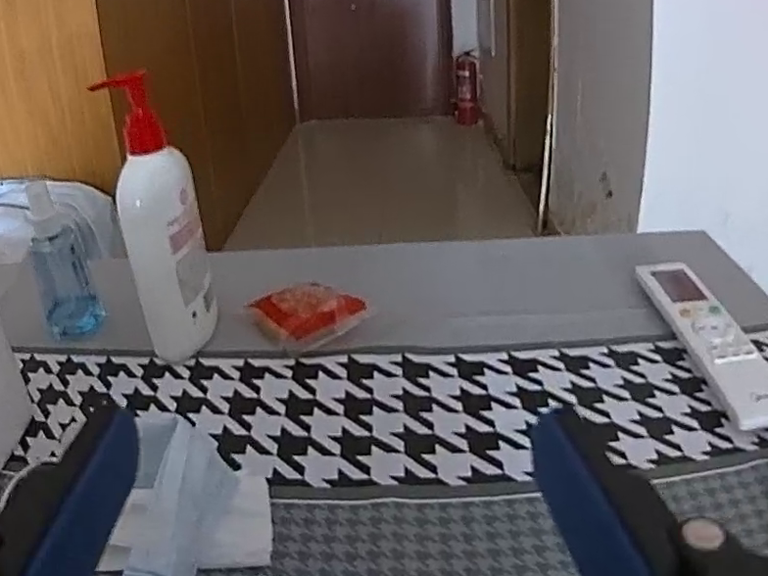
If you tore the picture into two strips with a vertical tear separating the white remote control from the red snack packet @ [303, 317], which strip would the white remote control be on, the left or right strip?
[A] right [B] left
[A]
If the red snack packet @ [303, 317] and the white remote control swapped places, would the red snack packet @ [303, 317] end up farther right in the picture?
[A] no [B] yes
[B]
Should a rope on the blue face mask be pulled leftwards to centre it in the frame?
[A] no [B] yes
[A]
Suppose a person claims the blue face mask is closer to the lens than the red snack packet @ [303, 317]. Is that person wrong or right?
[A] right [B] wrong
[A]
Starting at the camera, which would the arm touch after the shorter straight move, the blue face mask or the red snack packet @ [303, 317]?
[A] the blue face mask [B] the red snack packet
[A]
